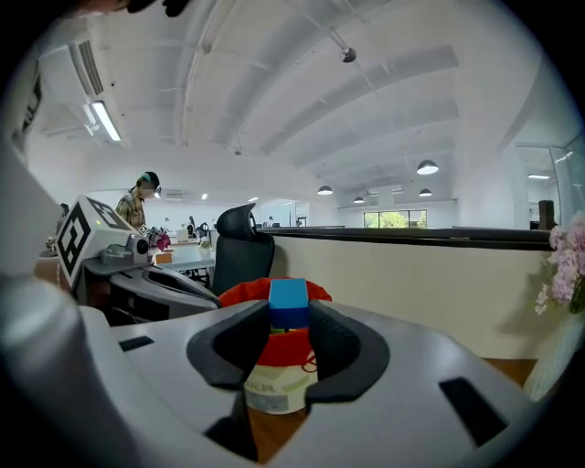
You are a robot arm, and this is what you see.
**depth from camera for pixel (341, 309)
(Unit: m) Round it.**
That's 0.08 m.

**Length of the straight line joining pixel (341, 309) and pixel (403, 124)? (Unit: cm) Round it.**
About 425 cm apart.

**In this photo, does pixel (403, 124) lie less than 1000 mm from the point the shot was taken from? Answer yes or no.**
No.

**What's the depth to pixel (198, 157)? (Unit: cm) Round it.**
Roughly 331 cm.

